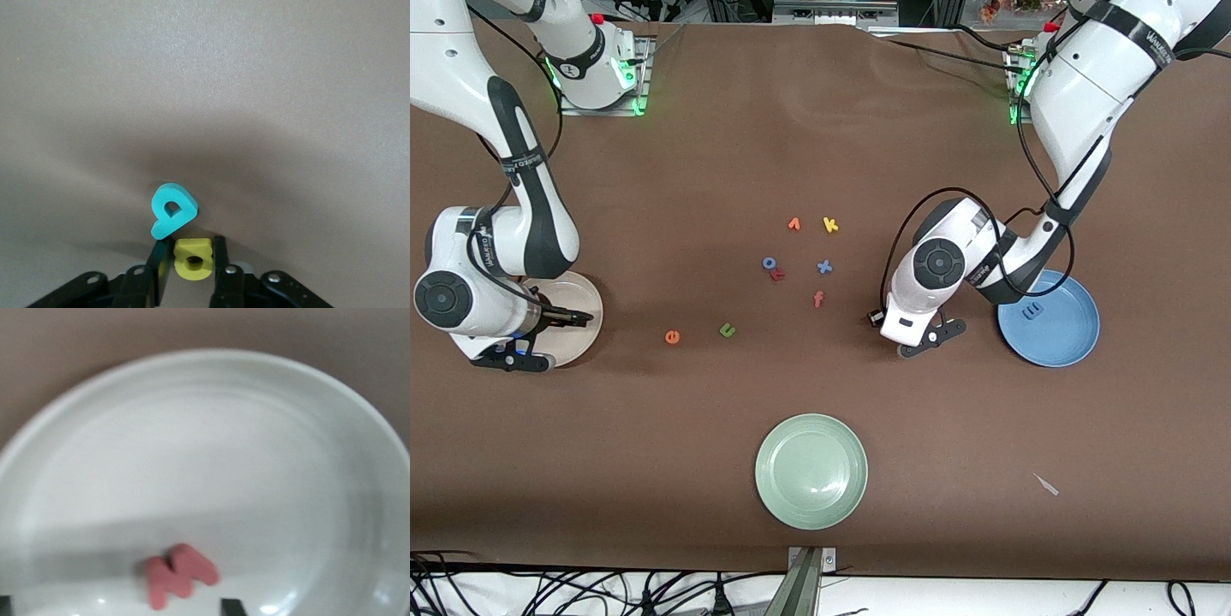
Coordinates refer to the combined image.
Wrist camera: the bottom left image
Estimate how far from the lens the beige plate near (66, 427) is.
Approx. 161 mm.
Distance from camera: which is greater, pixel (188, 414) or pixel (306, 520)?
Pixel (306, 520).
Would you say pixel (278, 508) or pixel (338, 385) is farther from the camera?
Pixel (278, 508).
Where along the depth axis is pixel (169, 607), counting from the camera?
Approx. 214 mm.
